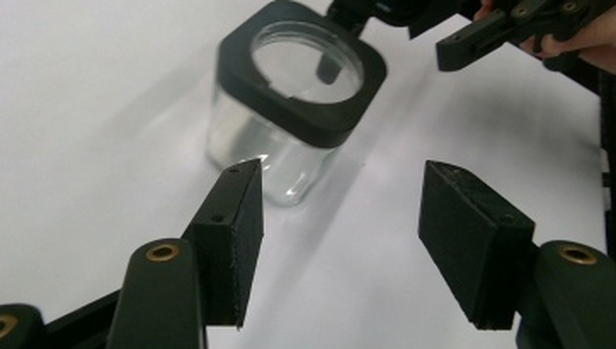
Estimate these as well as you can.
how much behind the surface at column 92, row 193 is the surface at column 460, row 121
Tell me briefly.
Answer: I'd say 12.7 cm.
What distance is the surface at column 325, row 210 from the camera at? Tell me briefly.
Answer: Looks like 23.5 cm.
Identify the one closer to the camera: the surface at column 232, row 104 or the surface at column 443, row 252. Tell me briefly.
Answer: The surface at column 443, row 252 is closer to the camera.
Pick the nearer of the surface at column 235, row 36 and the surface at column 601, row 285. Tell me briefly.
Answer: It's the surface at column 601, row 285.
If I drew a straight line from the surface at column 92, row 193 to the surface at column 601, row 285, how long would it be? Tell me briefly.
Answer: About 21.4 cm, straight-line.
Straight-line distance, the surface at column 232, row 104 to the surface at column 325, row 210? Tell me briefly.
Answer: Estimated: 9.5 cm.
